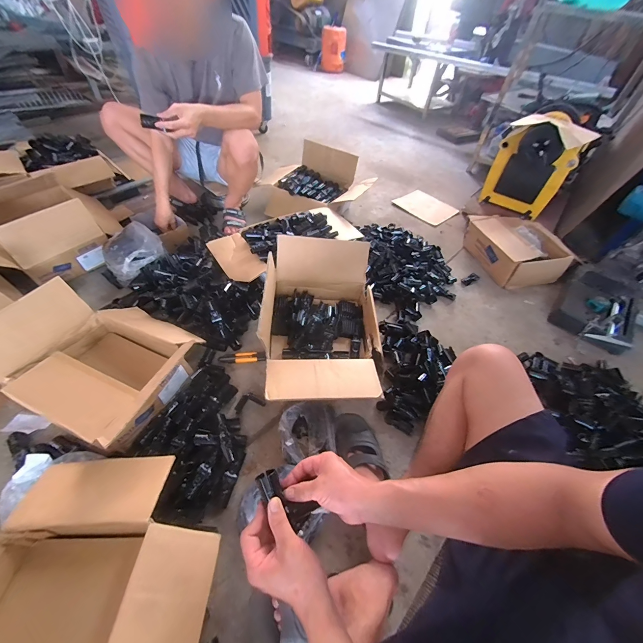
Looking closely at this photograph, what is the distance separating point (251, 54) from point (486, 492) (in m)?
1.474

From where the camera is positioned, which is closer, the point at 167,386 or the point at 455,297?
the point at 167,386

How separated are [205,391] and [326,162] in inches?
48.91

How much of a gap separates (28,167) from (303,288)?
131.7cm

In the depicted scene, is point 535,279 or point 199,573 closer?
point 199,573

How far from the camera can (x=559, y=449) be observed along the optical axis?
19.65 inches

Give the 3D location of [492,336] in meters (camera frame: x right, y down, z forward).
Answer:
(0.630, 0.057, 1.120)

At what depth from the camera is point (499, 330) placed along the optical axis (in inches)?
44.81

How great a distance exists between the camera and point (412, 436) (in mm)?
857

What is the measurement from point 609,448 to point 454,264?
87.4cm

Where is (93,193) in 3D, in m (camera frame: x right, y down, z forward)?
(-1.038, -0.584, 1.382)

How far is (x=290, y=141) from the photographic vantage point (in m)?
2.159

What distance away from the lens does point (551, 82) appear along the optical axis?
76.15 inches

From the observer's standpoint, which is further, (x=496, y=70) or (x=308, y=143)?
(x=496, y=70)

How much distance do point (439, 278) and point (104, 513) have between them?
123.7cm

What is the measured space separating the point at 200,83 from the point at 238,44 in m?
0.201

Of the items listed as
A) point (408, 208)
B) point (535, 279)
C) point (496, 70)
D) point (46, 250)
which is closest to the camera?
point (46, 250)

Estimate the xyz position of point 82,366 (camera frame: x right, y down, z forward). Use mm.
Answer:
(-619, 116, 785)

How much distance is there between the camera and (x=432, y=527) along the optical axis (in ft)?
1.338

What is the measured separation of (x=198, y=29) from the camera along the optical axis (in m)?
1.036

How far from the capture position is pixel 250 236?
1121mm

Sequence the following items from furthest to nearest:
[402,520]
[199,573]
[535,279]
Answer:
[535,279], [199,573], [402,520]

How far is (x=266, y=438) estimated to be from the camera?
83.2 cm
